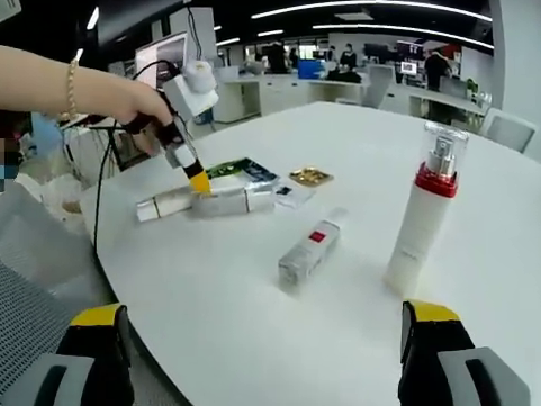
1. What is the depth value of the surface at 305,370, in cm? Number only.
16.0
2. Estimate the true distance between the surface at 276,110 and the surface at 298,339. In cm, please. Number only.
302.7
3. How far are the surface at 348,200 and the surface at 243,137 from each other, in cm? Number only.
42.7
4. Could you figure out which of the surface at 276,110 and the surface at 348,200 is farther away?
surface at 276,110
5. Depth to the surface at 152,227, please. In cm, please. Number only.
34.2
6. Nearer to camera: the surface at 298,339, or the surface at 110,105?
surface at 298,339
